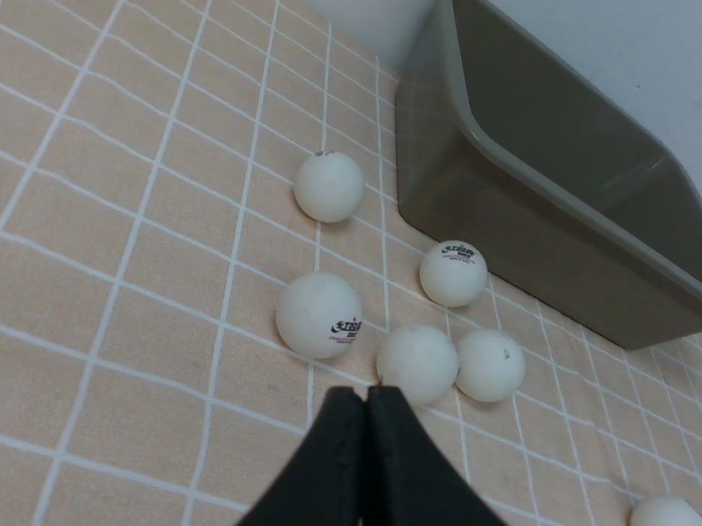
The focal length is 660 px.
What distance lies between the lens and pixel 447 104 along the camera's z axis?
37.3 cm

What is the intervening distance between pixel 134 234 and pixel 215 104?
12.4 centimetres

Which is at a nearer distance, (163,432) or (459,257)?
(163,432)

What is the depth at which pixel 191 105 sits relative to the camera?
371mm

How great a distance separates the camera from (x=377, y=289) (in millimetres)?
377

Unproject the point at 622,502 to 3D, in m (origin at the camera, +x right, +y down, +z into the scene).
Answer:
(0.165, 0.146, 0.402)

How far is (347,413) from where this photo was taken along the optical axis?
102mm

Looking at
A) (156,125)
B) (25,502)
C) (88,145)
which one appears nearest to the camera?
(25,502)

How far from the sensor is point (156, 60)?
0.37 meters

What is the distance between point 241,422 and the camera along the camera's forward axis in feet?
0.88

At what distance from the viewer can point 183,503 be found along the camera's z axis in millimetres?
234

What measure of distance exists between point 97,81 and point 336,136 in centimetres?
16.4

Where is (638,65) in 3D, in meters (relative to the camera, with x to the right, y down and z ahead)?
(0.248, -0.170, 0.574)

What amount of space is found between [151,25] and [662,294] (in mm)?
370

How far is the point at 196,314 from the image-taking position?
28.7cm

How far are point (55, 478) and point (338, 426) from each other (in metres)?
0.16

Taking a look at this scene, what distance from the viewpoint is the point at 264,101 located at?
418 millimetres

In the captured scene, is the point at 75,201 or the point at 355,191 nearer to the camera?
the point at 75,201

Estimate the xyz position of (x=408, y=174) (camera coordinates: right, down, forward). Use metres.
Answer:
(0.038, -0.059, 0.438)

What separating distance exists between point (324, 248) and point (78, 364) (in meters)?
0.16

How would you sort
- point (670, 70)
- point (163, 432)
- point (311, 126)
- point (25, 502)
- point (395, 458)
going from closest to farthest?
point (395, 458), point (25, 502), point (163, 432), point (311, 126), point (670, 70)

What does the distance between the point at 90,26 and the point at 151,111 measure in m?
0.06
